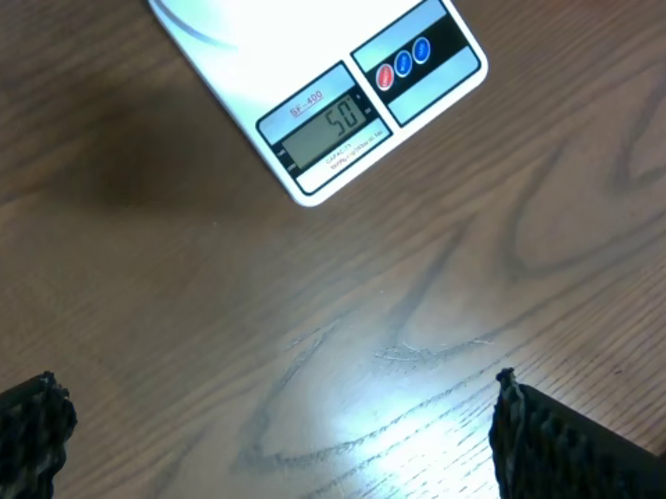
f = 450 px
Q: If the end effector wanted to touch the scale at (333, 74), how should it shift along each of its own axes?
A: Right by 2.9 cm, up by 4.8 cm, forward by 22.0 cm
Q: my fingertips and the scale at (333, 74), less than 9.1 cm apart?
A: No
